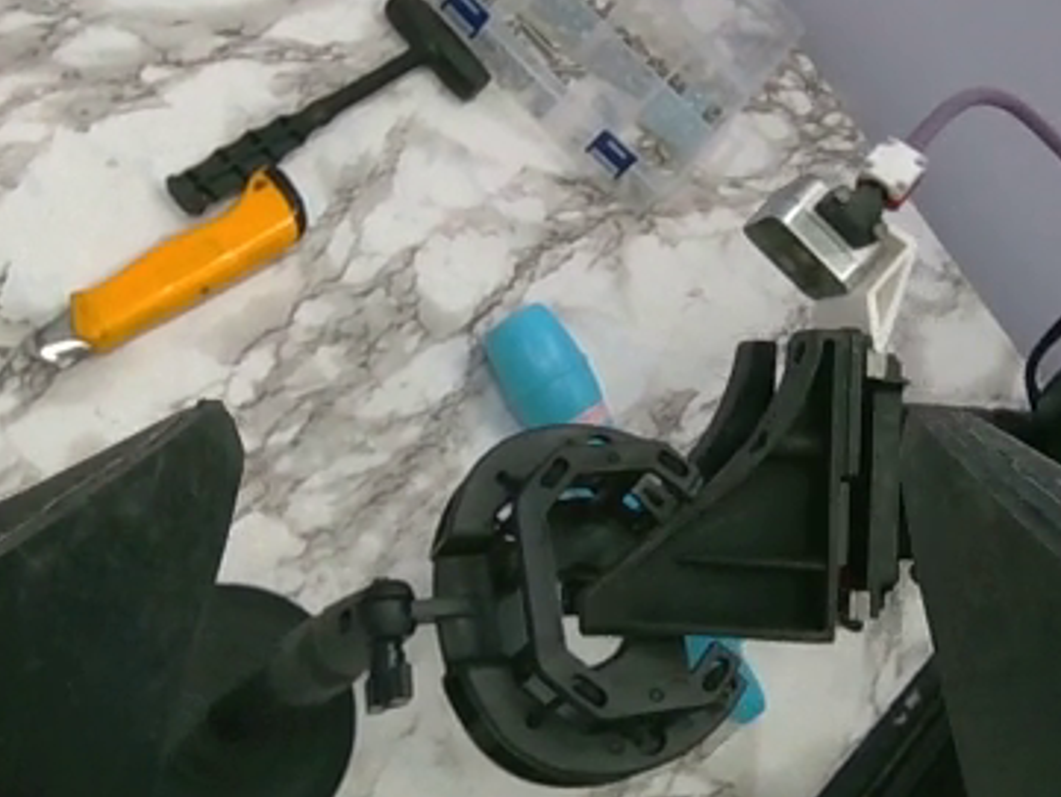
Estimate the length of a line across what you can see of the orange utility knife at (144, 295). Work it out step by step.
True span ≈ 13.4 cm
Endpoints: (47, 360), (297, 195)
Span in pixels = √((297 - 47)² + (360 - 195)²) = 300 px
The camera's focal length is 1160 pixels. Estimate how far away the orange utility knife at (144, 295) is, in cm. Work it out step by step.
Distance = focal length · true span / span in pixels = 1160 · 13.4 / 300 = 51.8 cm
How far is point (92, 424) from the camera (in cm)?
48.5
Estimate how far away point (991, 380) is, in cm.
83.2
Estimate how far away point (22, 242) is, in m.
0.50
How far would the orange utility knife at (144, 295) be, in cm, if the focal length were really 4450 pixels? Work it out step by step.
Distance = focal length · true span / span in pixels = 4450 · 13.4 / 300 = 198.8 cm
